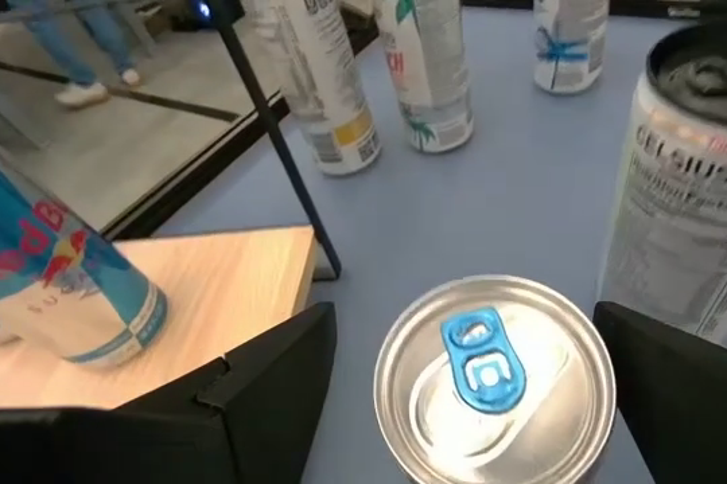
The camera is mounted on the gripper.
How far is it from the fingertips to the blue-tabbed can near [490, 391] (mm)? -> About 21 mm.
